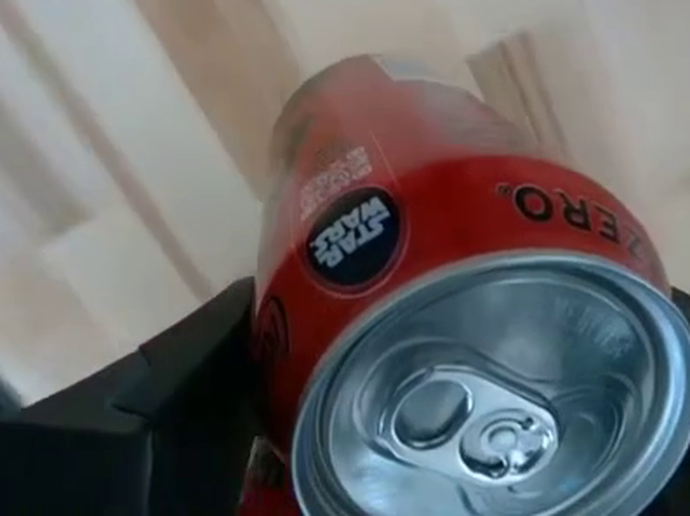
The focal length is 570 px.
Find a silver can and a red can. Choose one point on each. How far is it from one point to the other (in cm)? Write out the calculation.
Silver can: pixel (501, 403), depth ≈ 7.6 cm
Red can: pixel (440, 233), depth ≈ 6.9 cm
Difference across the image ≈ 2.5 cm
Depth difference = 7.6 − 6.9 = 0.7 cm
Distance = √(difference across the image² + depth difference²) = √(2.5² + 0.7²) = 2.6 cm
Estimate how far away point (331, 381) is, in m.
0.071
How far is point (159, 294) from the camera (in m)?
0.229
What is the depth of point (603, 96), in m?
0.200
